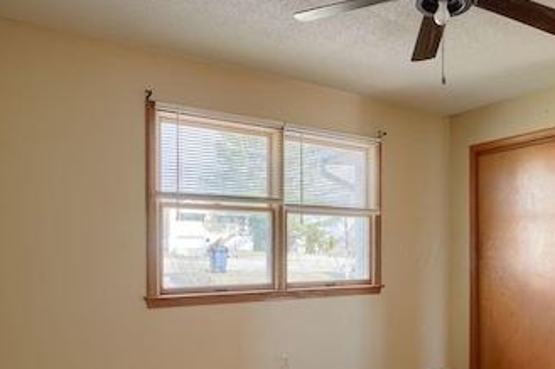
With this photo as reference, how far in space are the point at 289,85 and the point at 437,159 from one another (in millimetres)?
1557

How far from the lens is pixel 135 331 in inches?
123

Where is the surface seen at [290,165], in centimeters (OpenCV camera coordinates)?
(12, -12, 369)

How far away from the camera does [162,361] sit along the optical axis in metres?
3.16

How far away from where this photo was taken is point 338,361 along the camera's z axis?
3.69 meters

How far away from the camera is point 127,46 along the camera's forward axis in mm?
3334

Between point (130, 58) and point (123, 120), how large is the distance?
0.39m

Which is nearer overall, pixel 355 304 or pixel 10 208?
pixel 10 208

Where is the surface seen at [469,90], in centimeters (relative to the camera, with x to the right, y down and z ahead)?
(149, -73, 372)

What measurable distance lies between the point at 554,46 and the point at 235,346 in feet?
9.18

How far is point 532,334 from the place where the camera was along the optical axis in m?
3.46

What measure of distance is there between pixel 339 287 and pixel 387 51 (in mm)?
1766

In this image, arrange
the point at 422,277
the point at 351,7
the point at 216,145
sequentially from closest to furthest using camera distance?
the point at 351,7 < the point at 216,145 < the point at 422,277

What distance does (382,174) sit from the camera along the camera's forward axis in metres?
4.05

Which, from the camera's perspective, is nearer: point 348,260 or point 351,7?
point 351,7

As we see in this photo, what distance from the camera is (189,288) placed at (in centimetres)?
332

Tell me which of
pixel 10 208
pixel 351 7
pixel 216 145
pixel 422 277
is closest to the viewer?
pixel 351 7

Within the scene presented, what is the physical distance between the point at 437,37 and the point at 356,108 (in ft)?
5.94

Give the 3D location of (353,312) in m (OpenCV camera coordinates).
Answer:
(0.61, 1.03, 3.80)

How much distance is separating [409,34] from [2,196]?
2373mm

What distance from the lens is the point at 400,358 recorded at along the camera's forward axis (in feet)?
12.9

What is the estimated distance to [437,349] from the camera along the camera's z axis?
414 cm

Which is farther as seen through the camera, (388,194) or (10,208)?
(388,194)
